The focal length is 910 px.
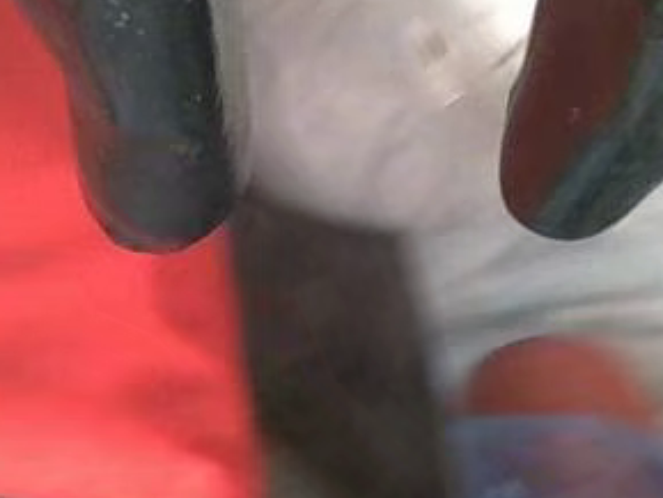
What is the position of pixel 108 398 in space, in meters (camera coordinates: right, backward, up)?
(-0.075, -0.306, -0.050)

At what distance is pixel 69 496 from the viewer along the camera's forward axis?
0.312 metres

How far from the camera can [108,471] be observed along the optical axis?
30.8 cm

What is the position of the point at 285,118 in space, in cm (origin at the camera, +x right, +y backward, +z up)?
(-2.8, -54.4, 7.9)

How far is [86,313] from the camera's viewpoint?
0.308 metres

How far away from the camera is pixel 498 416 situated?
0.822 m

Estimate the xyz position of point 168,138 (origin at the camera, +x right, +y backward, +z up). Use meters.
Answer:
(-0.013, -0.074, 0.009)

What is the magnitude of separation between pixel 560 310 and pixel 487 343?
0.083 m

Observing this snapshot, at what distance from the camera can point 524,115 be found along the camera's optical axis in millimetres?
96

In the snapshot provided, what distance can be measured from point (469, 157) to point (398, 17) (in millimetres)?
105

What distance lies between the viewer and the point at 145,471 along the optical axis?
0.312m

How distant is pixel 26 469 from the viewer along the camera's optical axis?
29.8 cm

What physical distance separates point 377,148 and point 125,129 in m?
0.494

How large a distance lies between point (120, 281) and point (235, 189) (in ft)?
0.764

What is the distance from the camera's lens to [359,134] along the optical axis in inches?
21.87

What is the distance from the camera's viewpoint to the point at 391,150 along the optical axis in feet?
1.853
